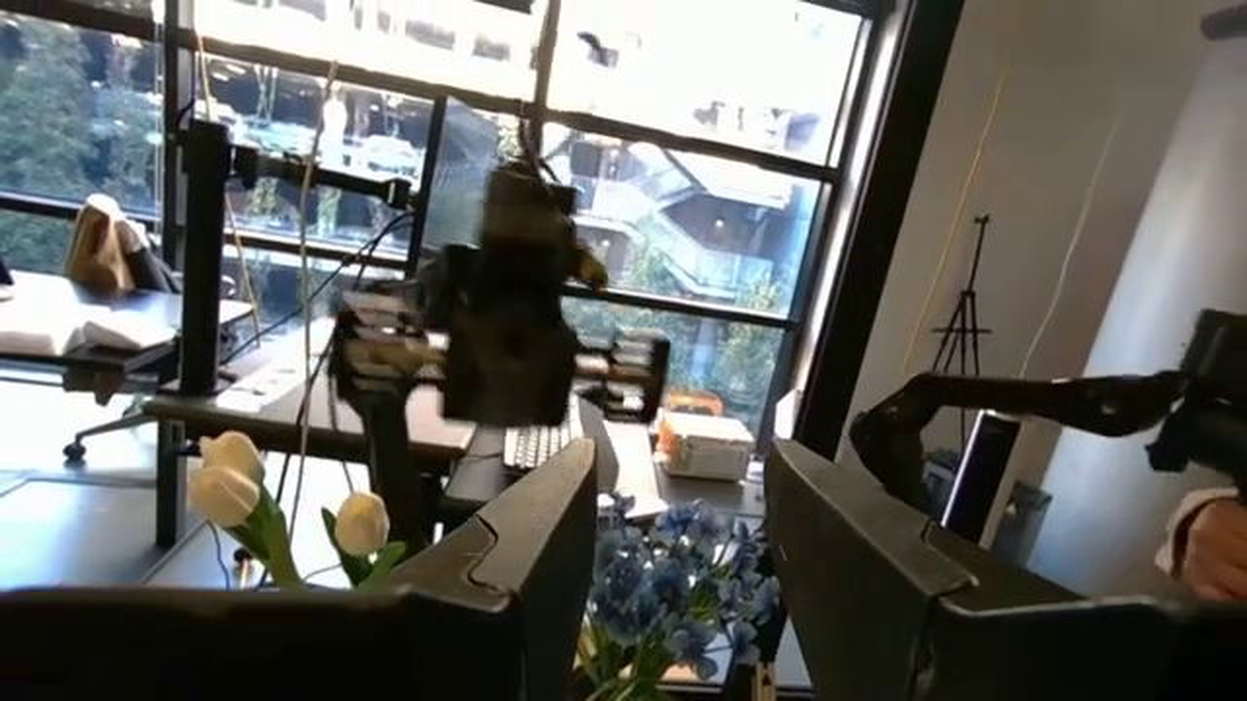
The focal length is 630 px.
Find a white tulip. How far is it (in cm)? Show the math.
Pixel: (361, 532)
Edges: (357, 556), (368, 492)
Size in the image = √((368 − 357)² + (556 − 492)²) = 65 px
Actual size ≈ 4.3 cm
Distance from the camera = focal length × actual size ÷ size in the image = 630 × 4.3 ÷ 65 = 41.7 cm
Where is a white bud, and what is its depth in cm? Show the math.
Pixel: (226, 450)
Edges: (201, 442), (262, 462)
Size in the image = √((262 − 201)² + (462 − 442)²) = 64 px
Actual size ≈ 4.3 cm
Distance from the camera = focal length × actual size ÷ size in the image = 630 × 4.3 ÷ 64 = 42.3 cm
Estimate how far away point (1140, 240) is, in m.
2.896
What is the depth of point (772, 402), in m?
3.770
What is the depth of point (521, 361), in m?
0.332
